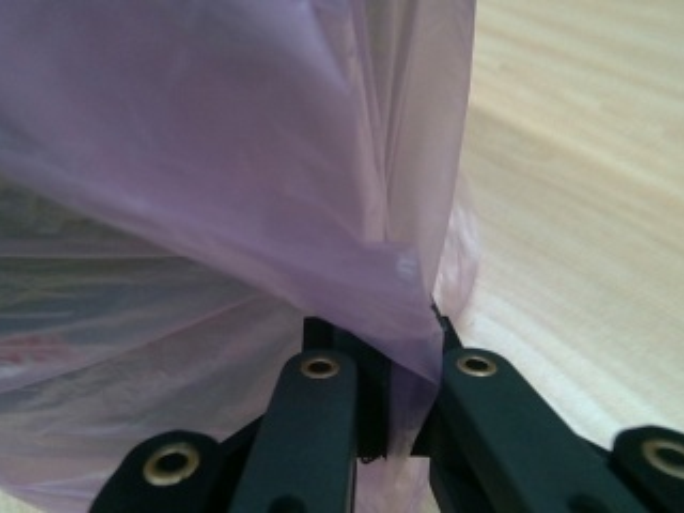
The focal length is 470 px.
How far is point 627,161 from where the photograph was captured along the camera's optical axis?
255 mm

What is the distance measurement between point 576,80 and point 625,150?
0.074 m

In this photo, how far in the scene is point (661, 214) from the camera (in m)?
0.230

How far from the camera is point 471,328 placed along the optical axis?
0.666 feet

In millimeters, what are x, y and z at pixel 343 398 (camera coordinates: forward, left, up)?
(63, 0, -19)

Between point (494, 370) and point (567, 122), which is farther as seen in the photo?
point (567, 122)

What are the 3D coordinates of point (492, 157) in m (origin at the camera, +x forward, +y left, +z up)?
(0.270, -0.087, 0.057)

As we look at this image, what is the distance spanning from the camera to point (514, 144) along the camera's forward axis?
275 millimetres

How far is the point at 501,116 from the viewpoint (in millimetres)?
292

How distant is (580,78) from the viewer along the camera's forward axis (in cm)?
30.8

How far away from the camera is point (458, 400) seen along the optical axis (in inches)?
2.50

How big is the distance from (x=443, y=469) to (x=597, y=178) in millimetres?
228

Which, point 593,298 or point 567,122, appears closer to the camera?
point 593,298

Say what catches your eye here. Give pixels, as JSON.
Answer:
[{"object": "bag film", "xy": [405, 311]}]

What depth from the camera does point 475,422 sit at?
0.192 ft

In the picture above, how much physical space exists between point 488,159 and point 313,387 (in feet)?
0.766

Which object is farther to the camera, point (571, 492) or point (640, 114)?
point (640, 114)

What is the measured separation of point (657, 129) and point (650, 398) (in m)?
0.170
